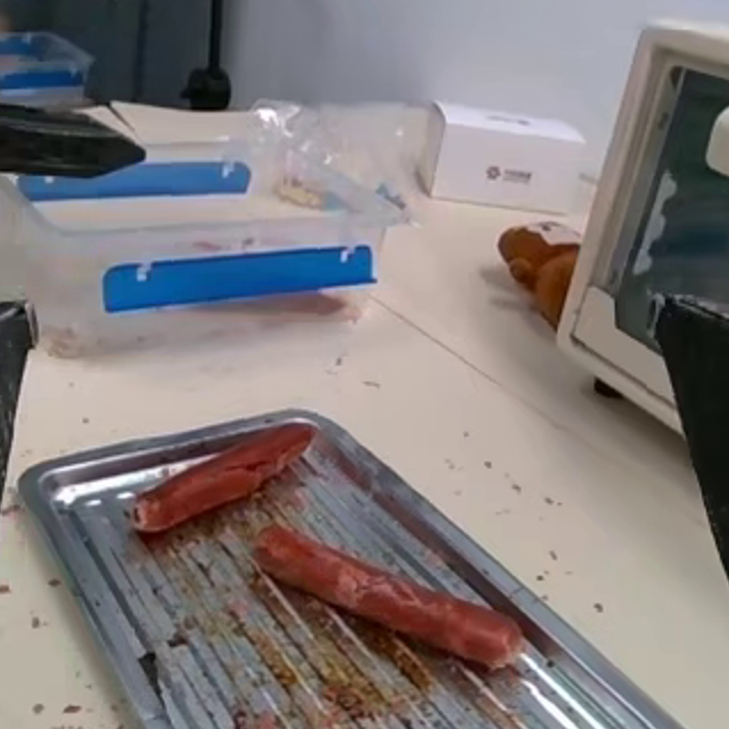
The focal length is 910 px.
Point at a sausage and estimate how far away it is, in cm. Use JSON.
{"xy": [467, 629], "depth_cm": 28.4}
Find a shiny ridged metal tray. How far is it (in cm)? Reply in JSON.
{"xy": [289, 714], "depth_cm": 26.4}
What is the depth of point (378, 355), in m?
0.502
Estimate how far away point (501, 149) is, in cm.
76.3
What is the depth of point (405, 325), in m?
0.542
